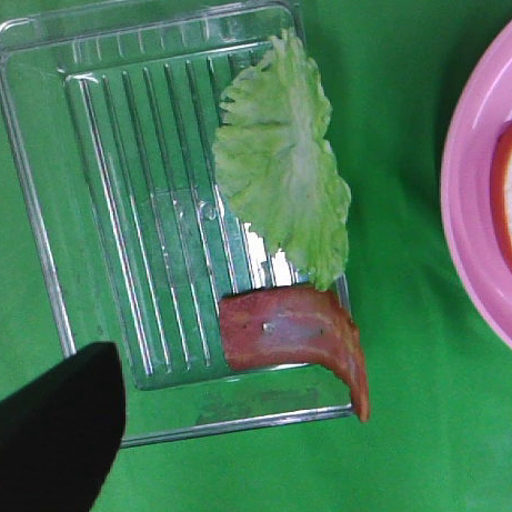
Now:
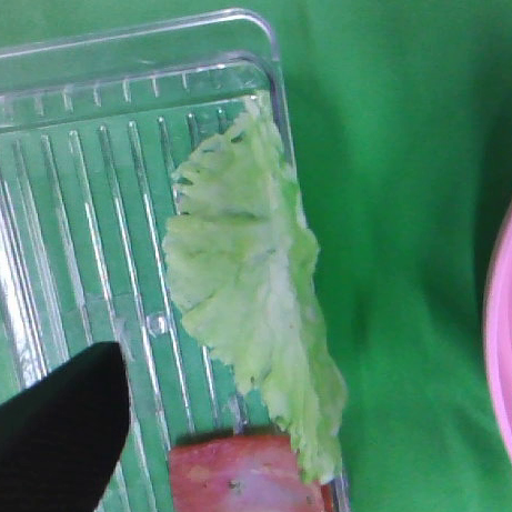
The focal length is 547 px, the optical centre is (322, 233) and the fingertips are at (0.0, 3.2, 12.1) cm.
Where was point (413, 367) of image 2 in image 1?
[394, 236]
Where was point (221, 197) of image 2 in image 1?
[254, 110]
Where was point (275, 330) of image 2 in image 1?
[296, 203]
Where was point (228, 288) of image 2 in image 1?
[260, 178]
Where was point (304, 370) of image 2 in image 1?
[318, 224]
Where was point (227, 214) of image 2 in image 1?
[259, 123]
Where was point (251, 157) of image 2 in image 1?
[276, 79]
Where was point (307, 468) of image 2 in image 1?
[322, 283]
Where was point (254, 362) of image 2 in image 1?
[280, 231]
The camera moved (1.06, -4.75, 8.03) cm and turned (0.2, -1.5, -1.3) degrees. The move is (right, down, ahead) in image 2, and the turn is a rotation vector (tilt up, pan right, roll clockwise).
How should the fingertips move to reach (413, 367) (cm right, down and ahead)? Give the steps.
In image 1: (394, 236)
Lens distortion: small
Corrected for the turn = (394, 236) rotated by (-0.2, 1.5, 1.3) degrees = (409, 240)
Shift in y = 240 − 367 = -127 px
Pixels from centre = 240 − 233 = 7 px
Depth = (focal length × move down − pixels from centre × move ahead) ÷ shift = (547 × (-4.75) − 7 × 8.03) ÷ (-127) = (-2598.25 − 56.21) ÷ (-127) = -2654.46 ÷ (-127) = 20.9 cm
Right of the camera = (x − centre x) × depth ÷ focal length = (413 − 322) × 20.9 ÷ 547 = 3.5 cm
Down from the camera = (y − centre y) × depth ÷ focal length = (367 − 233) × 20.9 ÷ 547 = 5.1 cm
Offset = (right, down, depth) − fingertips = (3.5, 5.1, 20.9) − (0.0, 3.2, 12.1) = (3.5, 1.9, 8.8) cm
Would closing now pinch that exact spot? no
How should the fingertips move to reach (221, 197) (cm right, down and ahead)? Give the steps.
In image 1: (254, 110)
Lens distortion: small
Corrected for the turn = (254, 110) rotated by (-0.2, 1.5, 1.3) degrees = (271, 111)
Shift in y = 111 − 197 = -86 px
Pixels from centre = 111 − 233 = -122 px
Depth = (focal length × move down − pixels from centre × move ahead) ÷ shift = (547 × (-4.75) − (-122) × 8.03) ÷ (-86) = (-2598.25 − (-979.66)) ÷ (-86) = -1618.59 ÷ (-86) = 18.8 cm
Right of the camera = (x − centre x) × depth ÷ focal length = (221 − 322) × 18.8 ÷ 547 = -3.5 cm
Down from the camera = (y − centre y) × depth ÷ focal length = (197 − 233) × 18.8 ÷ 547 = -1.2 cm
Offset = (right, down, depth) − fingertips = (-3.5, -1.2, 18.8) − (0.0, 3.2, 12.1) = (-3.5, -4.4, 6.7) cm
Would closing now pinch that exact spot? no
